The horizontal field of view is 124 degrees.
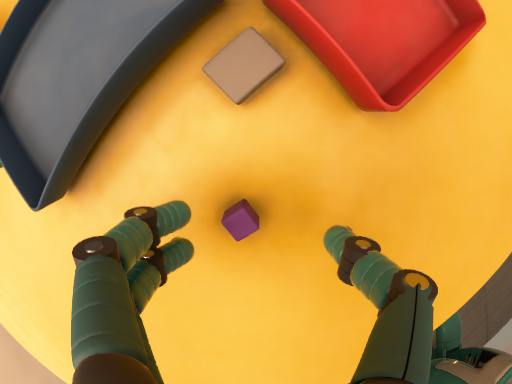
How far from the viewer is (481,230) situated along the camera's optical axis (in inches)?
6.47

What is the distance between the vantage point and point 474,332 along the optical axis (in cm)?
144.6

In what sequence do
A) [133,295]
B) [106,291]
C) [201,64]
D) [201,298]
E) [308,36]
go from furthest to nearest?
1. [201,298]
2. [201,64]
3. [308,36]
4. [133,295]
5. [106,291]

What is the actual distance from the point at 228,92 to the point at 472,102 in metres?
0.196

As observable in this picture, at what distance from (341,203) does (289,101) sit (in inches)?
3.00

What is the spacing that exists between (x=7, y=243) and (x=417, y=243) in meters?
0.456

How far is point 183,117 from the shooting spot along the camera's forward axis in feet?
0.454

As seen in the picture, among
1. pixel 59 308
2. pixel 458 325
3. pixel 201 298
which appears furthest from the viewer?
pixel 458 325

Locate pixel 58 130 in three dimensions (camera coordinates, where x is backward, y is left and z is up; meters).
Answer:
(-0.131, 0.149, 0.046)

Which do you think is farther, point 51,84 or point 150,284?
point 51,84

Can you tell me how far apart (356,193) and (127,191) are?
0.531 ft

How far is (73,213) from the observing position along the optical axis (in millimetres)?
160

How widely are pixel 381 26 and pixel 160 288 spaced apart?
258 millimetres

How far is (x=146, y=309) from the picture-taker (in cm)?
19.0

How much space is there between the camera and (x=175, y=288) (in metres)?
0.180

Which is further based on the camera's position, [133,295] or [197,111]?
[197,111]

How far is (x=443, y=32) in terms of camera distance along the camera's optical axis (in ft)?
0.348

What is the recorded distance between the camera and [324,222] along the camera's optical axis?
160 millimetres

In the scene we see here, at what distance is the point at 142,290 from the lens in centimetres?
8.6

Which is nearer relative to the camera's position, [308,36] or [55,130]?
[308,36]

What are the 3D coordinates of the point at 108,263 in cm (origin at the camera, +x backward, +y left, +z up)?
(-6.1, 4.5, -2.2)

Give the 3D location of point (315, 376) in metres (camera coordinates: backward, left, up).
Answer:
(-0.227, -0.074, -0.231)

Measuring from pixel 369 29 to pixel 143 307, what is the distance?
194 millimetres
